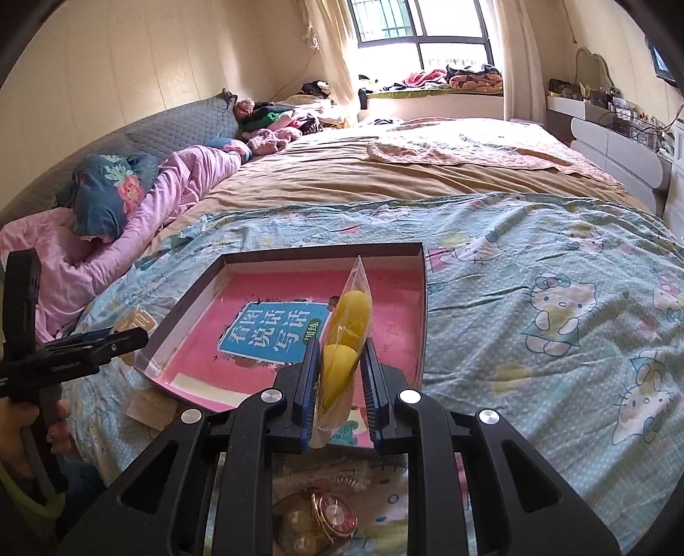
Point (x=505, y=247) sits 30cm from the camera.
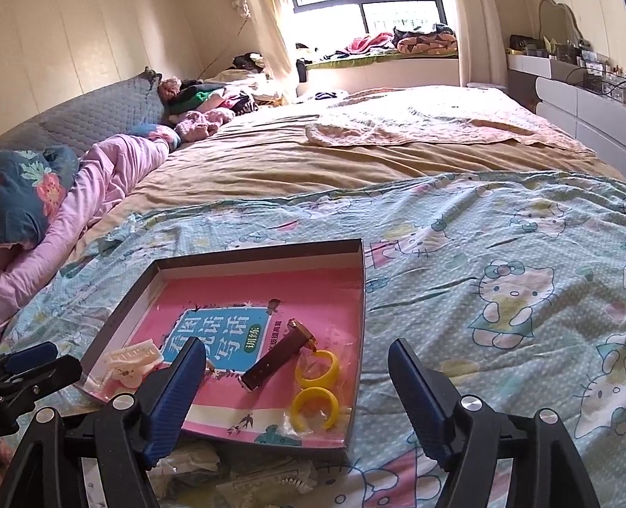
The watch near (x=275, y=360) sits 21cm from the camera.
